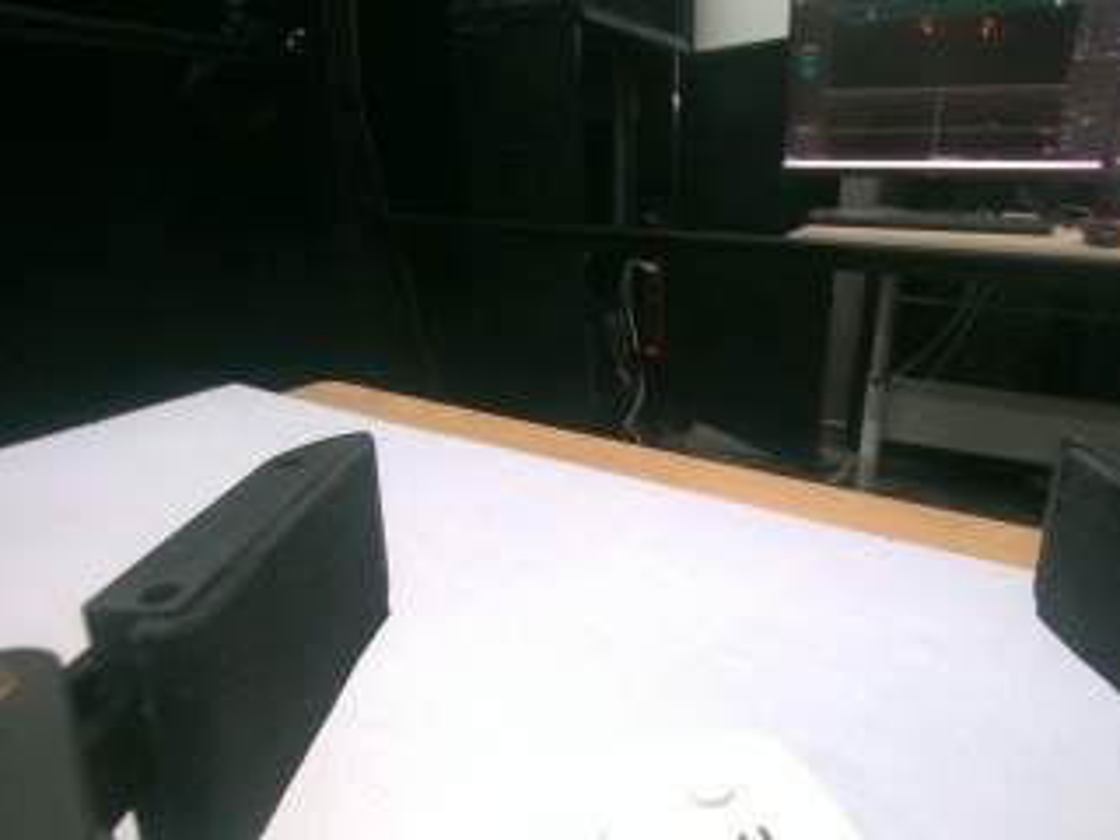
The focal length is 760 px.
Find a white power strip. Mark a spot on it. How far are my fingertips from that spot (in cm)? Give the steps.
Where the fingertips would meet: at (685, 464), depth ≈ 11.2 cm
White power strip: at (726, 789), depth ≈ 22.8 cm
Ahead = object depth - fingertip depth = 22.8 - 11.2 = 11.6 cm
Right of the fingertips ≈ 2.1 cm
Down from the fingertips ≈ 10.5 cm
Distance = √(ahead² + right² + down²) = √(11.6² + 2.1² + 10.5²) = 15.8 cm
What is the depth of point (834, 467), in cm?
217.5
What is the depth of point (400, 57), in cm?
157.9
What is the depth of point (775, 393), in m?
2.33
